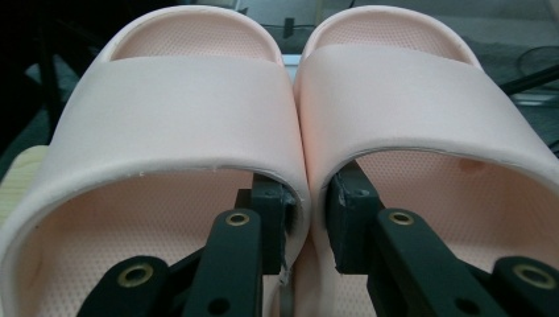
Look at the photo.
[request] Tell me how far it is between the surface at <111, 163> and the surface at <276, 163>. In millimeters, please.
[reply] 45 mm
[request] Which is at less depth: the surface at <111, 163> or the surface at <352, 94>?
[reply] the surface at <111, 163>
[request] Checking: how far is the surface at <421, 82> from my camera right now in millimeters?
[reply] 99 mm
[request] Depth of the surface at <375, 132> from the viewer in millimeters?
[reply] 85 mm
[request] how far away is the surface at <280, 177> from the camera in this shot
In millimeters, please.
[reply] 86 mm
[request] What's the camera's distance to the surface at <199, 106> in millimeters?
[reply] 92 mm
[request] How far off is the surface at <199, 106> from the surface at <352, 94> in millimeters?
[reply] 52 mm
